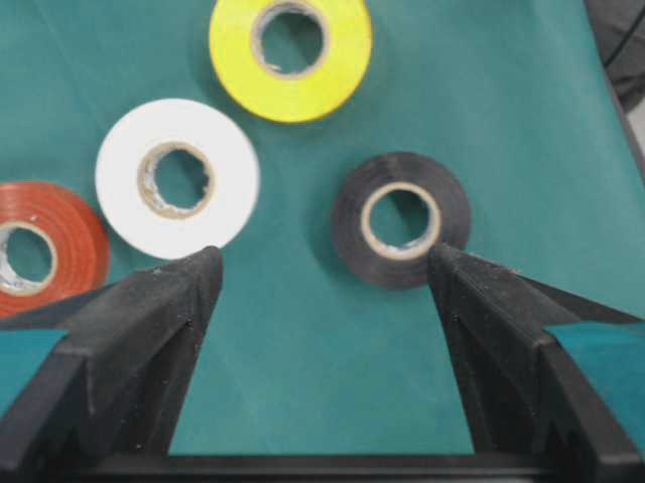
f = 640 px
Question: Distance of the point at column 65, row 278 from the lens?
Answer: 12.3 inches

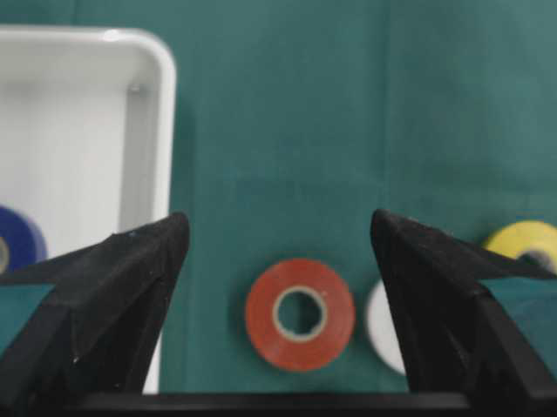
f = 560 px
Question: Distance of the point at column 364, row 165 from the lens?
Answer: 16.4 inches

